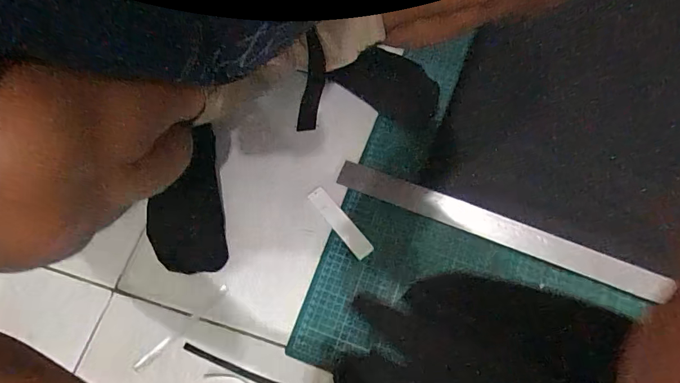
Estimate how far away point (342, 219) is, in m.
0.595
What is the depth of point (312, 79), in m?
0.485
